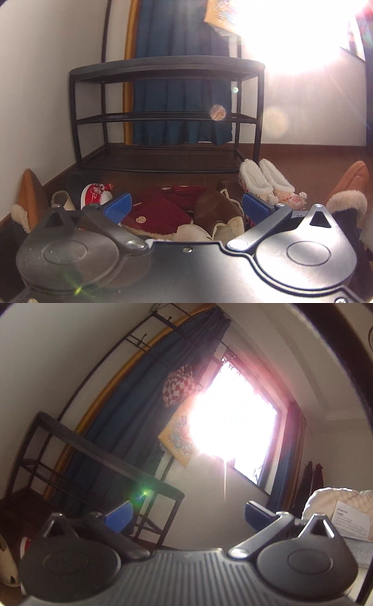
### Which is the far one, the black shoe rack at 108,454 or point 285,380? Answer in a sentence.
Seen from the camera, of the black shoe rack at 108,454 and point 285,380 the further one is point 285,380.

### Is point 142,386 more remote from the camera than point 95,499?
Yes

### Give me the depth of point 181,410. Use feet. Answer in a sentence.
Judging by eye, point 181,410 is 3.5 ft from the camera.

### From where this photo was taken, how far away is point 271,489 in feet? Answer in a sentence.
Seen from the camera, point 271,489 lies at a depth of 6.8 ft.

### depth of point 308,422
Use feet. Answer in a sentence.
From the lens, point 308,422 is about 8.8 ft away.

